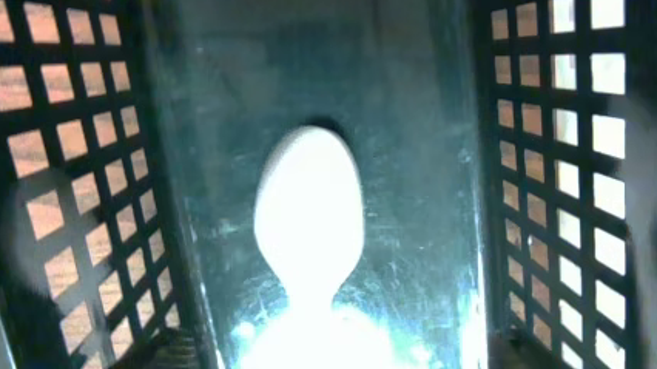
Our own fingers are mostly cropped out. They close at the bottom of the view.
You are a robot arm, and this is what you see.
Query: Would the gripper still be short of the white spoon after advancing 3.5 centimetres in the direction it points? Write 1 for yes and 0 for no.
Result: 1
